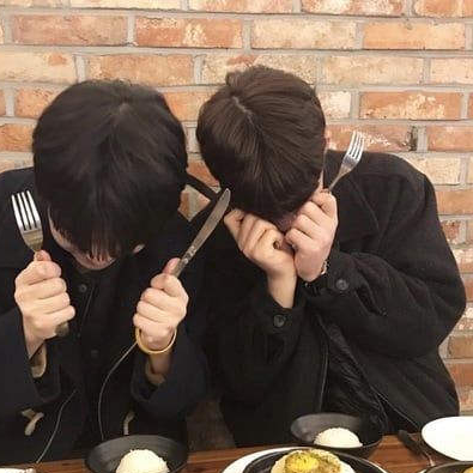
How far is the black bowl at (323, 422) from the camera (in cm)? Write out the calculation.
Edge pixels: (292, 423), (380, 441)
Physical span parallel to the image plane ~ 14.1 cm
Apparent span = sqrt((380 - 292)**2 + (441 - 423)**2) = 90 px
Focal length ~ 740 px
Depth = focal length * physical span / apparent span = 740 * 14.1 / 90 = 115.9 cm
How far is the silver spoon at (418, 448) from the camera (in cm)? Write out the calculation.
Edge pixels: (398, 431), (435, 464)
Physical span parallel to the image plane ~ 8.0 cm
Apparent span = sqrt((435 - 398)**2 + (464 - 431)**2) = 50 px
Depth = focal length * physical span / apparent span = 740 * 8.0 / 50 = 118.4 cm
